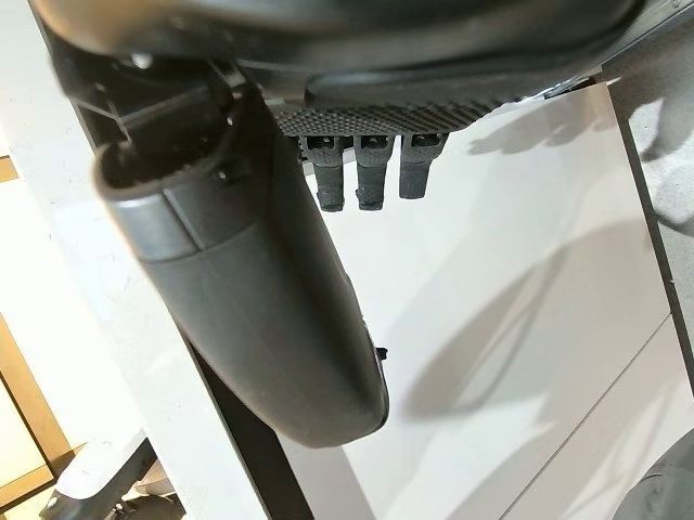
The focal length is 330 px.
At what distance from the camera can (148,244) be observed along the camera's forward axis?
1.99 inches

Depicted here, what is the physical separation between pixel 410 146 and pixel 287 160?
92 mm

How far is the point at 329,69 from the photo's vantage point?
5.2 centimetres

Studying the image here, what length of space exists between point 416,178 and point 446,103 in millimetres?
94

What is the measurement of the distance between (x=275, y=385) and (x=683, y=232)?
0.923m

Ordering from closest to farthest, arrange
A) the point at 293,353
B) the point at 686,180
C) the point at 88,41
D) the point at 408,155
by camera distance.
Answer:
the point at 88,41 < the point at 293,353 < the point at 408,155 < the point at 686,180

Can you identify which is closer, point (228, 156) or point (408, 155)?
point (228, 156)

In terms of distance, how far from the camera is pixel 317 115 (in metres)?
0.070

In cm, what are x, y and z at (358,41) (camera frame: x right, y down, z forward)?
(0.2, -3.3, 4.7)

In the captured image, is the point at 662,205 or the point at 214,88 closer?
the point at 214,88

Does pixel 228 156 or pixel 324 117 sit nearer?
pixel 228 156

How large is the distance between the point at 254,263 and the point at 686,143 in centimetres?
89.7

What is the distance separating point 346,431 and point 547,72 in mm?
85

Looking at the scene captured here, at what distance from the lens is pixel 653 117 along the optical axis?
63.5 centimetres

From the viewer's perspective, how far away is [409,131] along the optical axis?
0.088m

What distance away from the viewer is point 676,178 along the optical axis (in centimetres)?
64.2

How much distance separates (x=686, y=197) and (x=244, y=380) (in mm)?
916

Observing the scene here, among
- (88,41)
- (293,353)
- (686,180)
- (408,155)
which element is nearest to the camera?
(88,41)

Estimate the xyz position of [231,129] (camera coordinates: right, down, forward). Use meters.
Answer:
(-0.018, -0.021, 0.050)

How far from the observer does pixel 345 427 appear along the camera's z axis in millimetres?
80

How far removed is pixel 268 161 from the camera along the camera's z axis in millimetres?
54

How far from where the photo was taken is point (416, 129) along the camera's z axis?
0.087 metres

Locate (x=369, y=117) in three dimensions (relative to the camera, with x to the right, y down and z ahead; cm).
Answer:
(0.5, -3.5, 7.4)
